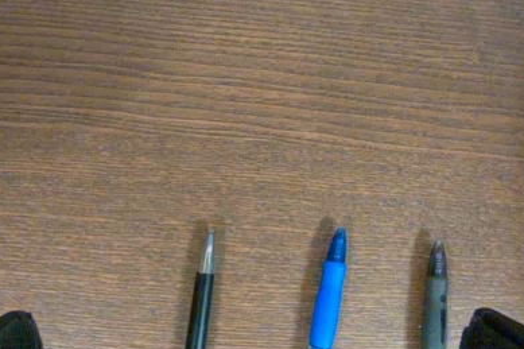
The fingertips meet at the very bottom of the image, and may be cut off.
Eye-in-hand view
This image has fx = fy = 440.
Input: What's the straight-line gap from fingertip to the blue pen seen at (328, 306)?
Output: 0.120m in a straight line.
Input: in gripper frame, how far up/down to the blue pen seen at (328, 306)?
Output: The gripper's vertical error to the blue pen seen at (328, 306), expressed in its own frame, is 0.073m down.
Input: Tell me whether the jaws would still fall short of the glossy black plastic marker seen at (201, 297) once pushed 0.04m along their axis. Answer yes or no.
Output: yes
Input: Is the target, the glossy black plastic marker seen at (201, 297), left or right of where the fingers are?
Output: Left.
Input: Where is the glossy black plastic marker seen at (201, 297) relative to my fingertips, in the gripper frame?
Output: It's 0.027m left, 0.072m down and 0.093m forward in the gripper's frame.
